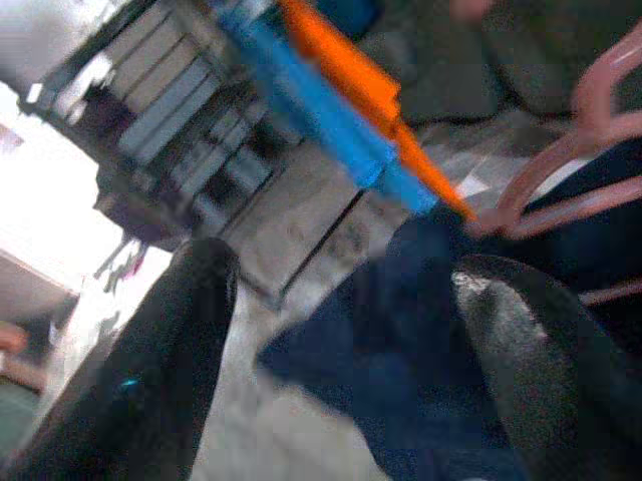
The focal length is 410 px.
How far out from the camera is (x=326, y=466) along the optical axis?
85.6 centimetres

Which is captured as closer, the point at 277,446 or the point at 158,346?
the point at 158,346

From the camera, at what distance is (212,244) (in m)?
0.092

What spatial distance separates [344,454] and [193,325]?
0.901 meters

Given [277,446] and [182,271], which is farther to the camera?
[277,446]

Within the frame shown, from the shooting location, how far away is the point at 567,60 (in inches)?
34.14

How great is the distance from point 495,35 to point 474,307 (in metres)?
1.050

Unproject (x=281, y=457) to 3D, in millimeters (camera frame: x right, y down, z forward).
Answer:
(-97, 505, 927)

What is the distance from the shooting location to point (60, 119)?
1.049 metres

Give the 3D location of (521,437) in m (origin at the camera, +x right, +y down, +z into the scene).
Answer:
(0.035, 0.035, 0.070)

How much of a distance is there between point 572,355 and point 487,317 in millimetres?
23

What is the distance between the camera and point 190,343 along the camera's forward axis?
0.067 metres

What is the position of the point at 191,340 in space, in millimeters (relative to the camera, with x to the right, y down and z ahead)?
(-22, 17, 67)

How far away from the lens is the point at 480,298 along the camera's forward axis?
0.288 ft

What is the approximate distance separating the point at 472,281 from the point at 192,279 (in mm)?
61

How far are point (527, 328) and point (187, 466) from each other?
0.064m

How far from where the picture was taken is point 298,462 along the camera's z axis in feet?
2.940

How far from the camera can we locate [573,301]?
2.71 inches

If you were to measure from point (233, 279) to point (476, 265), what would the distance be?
59 millimetres

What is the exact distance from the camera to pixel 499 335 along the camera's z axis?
79mm
